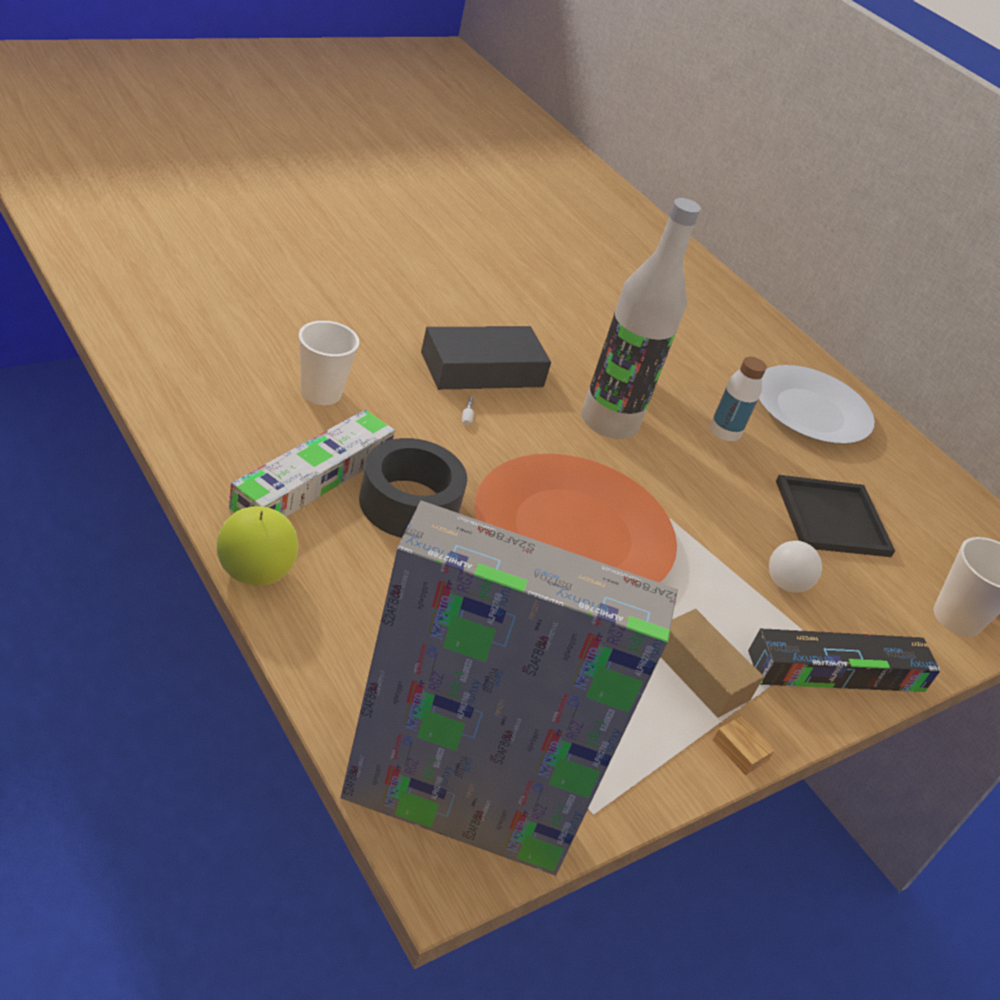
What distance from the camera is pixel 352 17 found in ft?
7.091

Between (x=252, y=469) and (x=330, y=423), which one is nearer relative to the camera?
(x=252, y=469)

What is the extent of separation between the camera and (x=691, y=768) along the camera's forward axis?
107.8cm

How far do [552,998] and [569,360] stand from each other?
85.6 cm

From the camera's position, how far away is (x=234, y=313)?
145.1 centimetres

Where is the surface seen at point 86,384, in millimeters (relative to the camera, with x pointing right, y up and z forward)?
(-811, 227, 2282)

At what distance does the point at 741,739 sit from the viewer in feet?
3.586

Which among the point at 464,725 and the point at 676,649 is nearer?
the point at 464,725

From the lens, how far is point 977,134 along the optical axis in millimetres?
1435

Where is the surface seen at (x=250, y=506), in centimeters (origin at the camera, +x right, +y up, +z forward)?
(-25.1, -0.7, 116.7)

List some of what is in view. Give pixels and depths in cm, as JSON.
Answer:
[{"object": "bottle", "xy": [641, 332], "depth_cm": 133.1}, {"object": "cup", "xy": [324, 368], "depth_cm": 131.0}]

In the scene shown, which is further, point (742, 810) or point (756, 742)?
point (742, 810)

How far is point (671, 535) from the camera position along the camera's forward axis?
4.239ft

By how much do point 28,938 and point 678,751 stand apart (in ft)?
2.995

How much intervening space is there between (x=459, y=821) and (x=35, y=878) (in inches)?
33.59

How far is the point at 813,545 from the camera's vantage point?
53.26 inches

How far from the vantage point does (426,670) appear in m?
0.847

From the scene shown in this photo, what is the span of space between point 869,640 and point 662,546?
0.237 metres
